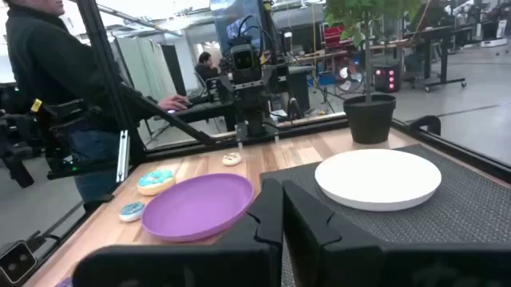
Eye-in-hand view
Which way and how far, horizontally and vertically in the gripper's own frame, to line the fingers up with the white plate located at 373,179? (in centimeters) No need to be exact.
19 centimeters right, 16 centimeters down

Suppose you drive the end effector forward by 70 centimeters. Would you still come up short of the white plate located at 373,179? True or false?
False

